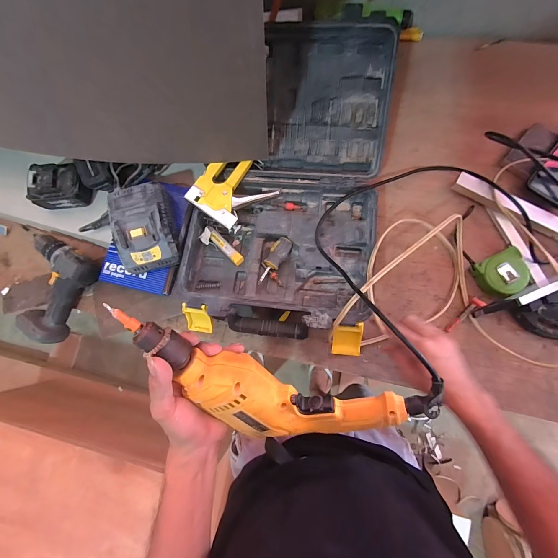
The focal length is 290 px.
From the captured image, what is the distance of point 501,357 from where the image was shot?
51.0 cm

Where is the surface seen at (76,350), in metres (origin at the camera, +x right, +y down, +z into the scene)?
(-1.058, 0.374, 1.526)

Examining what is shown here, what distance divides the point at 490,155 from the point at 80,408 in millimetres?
1539

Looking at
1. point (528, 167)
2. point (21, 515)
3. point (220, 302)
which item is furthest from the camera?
point (21, 515)

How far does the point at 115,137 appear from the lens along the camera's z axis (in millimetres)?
500

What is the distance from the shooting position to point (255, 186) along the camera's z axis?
56.2cm

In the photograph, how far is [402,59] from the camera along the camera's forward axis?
61.7 cm

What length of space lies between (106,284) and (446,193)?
0.700 meters

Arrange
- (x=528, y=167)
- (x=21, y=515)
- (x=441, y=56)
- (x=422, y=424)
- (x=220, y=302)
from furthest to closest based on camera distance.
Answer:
(x=422, y=424)
(x=21, y=515)
(x=441, y=56)
(x=528, y=167)
(x=220, y=302)

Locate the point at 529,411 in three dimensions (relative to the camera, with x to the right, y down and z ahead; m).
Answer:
(0.431, 0.227, 0.501)

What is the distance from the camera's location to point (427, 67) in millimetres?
608

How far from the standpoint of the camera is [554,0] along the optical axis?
51.1 centimetres

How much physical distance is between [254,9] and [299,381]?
1.276 metres

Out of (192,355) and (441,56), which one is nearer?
(192,355)

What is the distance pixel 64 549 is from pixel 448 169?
1.438m

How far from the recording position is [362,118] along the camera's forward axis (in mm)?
534

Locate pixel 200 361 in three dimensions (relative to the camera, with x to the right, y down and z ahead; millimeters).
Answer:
(-89, 94, 331)

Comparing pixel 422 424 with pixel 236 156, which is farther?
pixel 422 424

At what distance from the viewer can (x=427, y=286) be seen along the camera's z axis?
0.544m

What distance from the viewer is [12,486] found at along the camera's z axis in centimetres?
90.9

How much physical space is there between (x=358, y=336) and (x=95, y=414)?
3.840 ft
